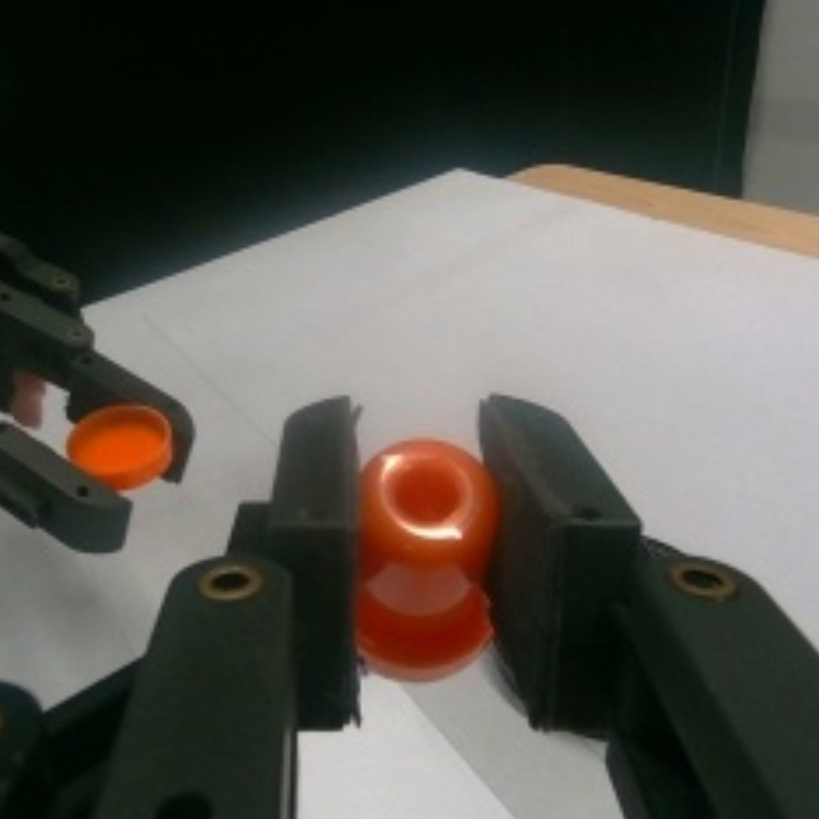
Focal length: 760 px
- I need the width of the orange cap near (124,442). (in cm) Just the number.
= 2.7
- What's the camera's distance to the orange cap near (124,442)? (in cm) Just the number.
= 19.9
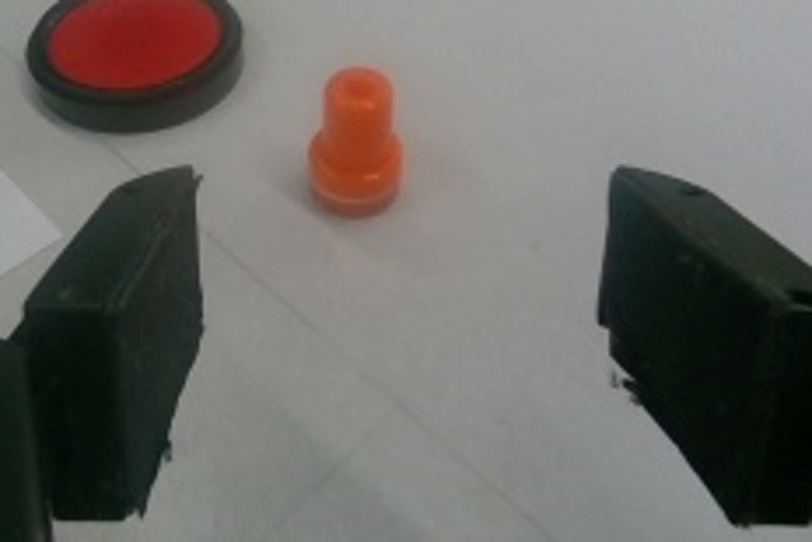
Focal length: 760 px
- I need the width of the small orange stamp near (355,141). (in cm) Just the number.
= 2.4
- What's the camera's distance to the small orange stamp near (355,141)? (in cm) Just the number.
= 19.7
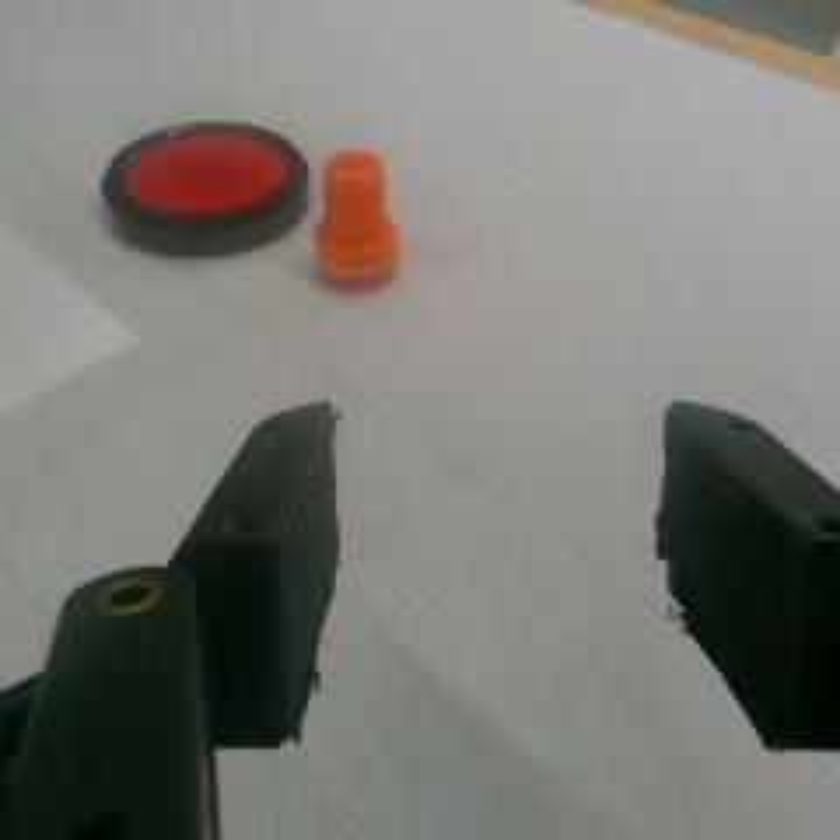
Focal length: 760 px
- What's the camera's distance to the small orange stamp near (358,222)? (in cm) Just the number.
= 22.6
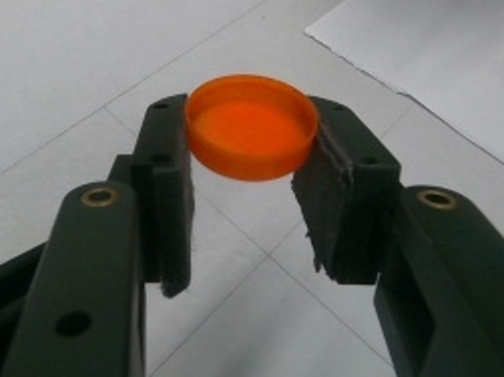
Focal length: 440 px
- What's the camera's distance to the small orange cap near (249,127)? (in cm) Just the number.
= 10.5
